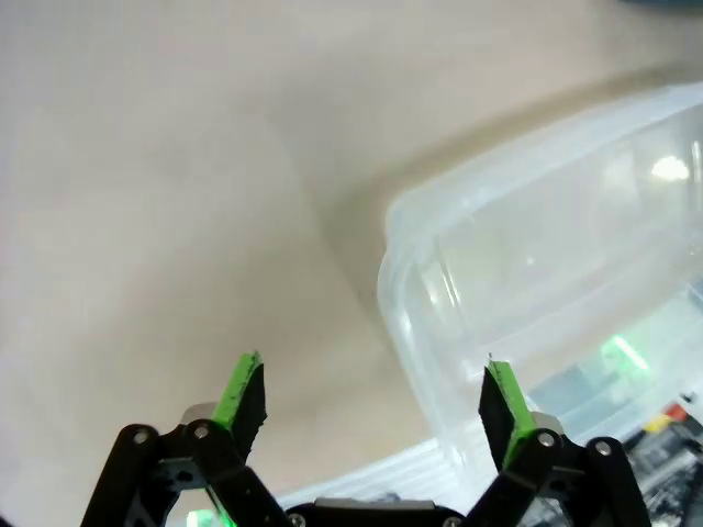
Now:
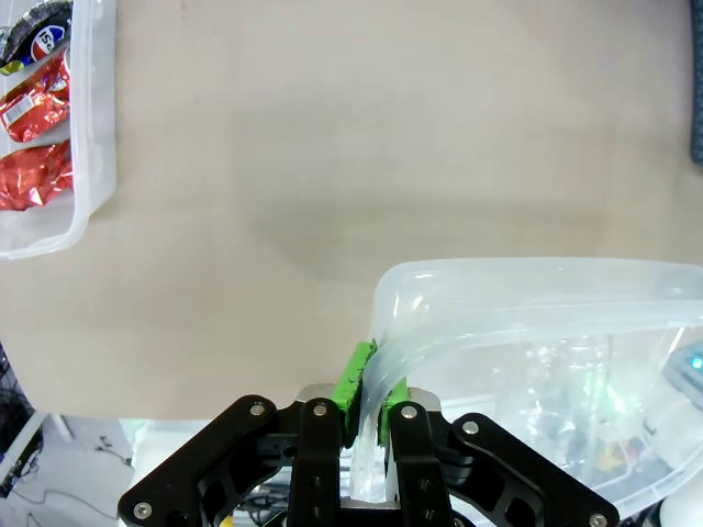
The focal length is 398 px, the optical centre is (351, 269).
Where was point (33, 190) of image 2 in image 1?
out of view
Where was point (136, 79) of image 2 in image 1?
out of view
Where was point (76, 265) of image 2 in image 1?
out of view
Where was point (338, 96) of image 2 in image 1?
[14, 194]
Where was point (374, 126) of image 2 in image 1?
[55, 208]
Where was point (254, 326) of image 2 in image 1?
[95, 445]
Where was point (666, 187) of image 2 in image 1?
[584, 55]
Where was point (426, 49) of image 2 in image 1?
[64, 77]
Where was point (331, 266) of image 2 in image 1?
[110, 375]
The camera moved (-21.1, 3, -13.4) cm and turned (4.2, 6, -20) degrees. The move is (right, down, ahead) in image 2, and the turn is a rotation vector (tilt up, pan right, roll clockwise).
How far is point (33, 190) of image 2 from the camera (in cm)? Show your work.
Same point in image 1: out of view, so can't triangulate
Estimated depth ~ 27.2 cm
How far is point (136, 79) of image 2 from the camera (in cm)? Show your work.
Same point in image 1: out of view, so can't triangulate
Estimated depth ~ 29.1 cm
